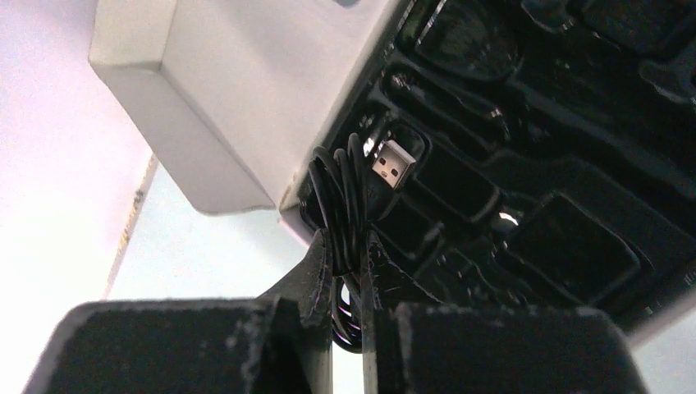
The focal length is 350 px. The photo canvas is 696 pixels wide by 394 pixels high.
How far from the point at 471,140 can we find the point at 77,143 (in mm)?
381

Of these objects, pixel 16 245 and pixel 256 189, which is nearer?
pixel 256 189

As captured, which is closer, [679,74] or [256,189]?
[679,74]

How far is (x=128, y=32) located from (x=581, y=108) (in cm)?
34.5

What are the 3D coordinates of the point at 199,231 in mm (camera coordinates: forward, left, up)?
(413, 177, -38)

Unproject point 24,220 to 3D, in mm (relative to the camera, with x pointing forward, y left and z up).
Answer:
(375, 350, -23)

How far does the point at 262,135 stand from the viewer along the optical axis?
26.5 cm

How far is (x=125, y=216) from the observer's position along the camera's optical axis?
0.48 metres

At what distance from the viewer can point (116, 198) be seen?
1.461ft

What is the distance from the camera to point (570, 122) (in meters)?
0.18

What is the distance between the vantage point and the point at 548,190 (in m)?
0.18

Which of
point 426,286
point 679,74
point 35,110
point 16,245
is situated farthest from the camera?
point 16,245

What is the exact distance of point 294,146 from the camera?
0.25 metres

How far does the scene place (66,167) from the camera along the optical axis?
0.36m

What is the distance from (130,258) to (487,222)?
0.49 m

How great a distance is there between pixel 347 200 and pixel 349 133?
0.11 metres

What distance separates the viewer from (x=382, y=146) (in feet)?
0.78

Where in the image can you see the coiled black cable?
[346, 206]
